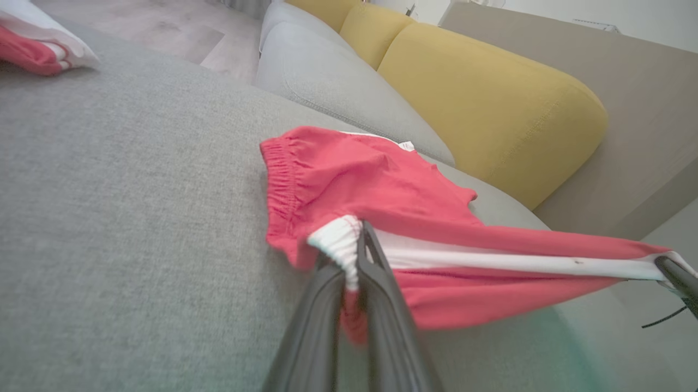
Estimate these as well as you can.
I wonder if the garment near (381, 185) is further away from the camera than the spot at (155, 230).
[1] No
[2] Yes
[2]

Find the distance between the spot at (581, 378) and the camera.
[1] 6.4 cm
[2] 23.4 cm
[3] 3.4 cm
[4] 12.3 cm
[2]

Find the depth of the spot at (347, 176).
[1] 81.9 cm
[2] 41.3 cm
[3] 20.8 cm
[3]

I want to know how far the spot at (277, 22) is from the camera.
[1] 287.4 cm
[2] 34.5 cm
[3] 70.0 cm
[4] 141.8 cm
[4]

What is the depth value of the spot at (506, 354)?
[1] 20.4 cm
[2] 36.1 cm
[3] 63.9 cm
[1]

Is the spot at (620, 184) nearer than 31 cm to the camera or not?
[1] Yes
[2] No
[2]

